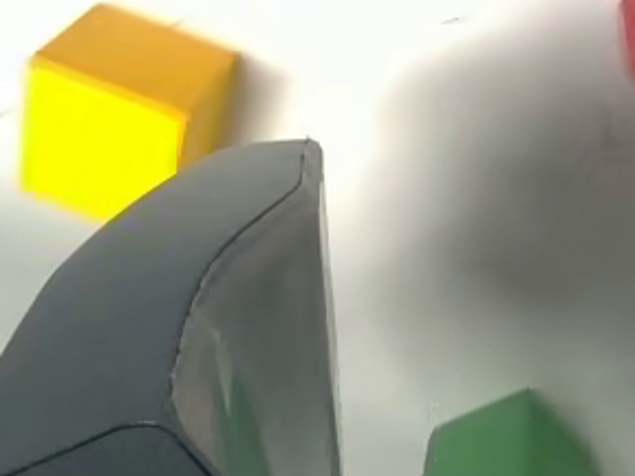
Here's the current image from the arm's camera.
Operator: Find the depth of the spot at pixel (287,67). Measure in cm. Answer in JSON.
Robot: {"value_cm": 22.9}
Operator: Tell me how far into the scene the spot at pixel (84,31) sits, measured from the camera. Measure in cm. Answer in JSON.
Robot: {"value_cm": 21.5}
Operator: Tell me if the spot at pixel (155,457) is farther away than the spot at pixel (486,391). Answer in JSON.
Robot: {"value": false}
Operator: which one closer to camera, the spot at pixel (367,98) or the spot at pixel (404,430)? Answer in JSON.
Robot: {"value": "spot at pixel (367,98)"}
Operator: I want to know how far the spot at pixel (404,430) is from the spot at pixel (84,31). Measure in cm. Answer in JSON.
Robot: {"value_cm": 16.7}
